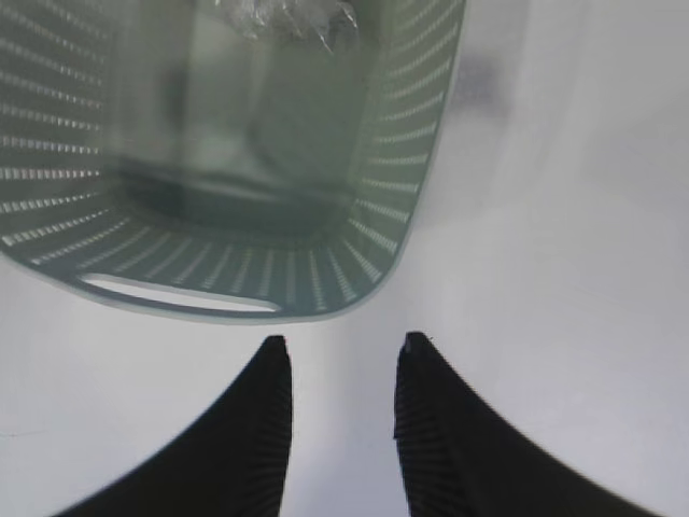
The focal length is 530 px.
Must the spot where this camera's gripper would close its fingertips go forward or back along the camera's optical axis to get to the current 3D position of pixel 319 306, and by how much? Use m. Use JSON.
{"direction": "forward", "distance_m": 0.069}

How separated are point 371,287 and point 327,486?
14.8 centimetres

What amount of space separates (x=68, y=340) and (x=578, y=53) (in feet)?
0.97

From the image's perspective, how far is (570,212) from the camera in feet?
0.92

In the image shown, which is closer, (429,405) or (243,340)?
(429,405)

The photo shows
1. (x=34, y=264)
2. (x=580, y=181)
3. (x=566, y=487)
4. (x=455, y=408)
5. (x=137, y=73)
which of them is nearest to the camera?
(x=566, y=487)

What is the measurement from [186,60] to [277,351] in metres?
0.20

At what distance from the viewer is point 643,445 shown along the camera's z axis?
0.29 metres

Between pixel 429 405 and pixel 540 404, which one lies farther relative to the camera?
pixel 540 404

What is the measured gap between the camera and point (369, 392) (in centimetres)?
27.8

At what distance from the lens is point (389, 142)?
0.25 metres

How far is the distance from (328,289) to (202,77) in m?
0.13

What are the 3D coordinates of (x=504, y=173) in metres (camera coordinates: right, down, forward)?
(0.082, -0.033, 0.275)

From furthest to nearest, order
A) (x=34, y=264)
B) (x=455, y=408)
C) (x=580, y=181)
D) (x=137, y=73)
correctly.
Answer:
(x=580, y=181) > (x=137, y=73) > (x=34, y=264) > (x=455, y=408)

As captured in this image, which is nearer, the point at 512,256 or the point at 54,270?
the point at 54,270

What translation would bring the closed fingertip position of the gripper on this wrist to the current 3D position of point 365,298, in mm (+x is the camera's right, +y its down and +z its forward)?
(8, -4, 62)

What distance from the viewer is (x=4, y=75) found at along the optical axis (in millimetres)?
187

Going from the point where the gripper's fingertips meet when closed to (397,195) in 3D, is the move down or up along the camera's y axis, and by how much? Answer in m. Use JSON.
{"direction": "up", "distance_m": 0.042}

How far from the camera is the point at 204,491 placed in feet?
0.21

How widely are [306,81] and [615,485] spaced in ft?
0.90

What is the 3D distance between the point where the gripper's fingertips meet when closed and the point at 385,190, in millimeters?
119

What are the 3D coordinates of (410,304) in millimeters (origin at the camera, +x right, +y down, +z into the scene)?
(34, 35, 276)

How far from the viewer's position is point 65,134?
0.755 feet

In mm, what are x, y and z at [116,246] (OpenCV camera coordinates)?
(-97, 3, 224)

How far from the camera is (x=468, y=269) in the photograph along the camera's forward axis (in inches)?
10.92

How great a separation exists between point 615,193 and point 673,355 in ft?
0.32

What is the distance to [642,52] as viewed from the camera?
275mm
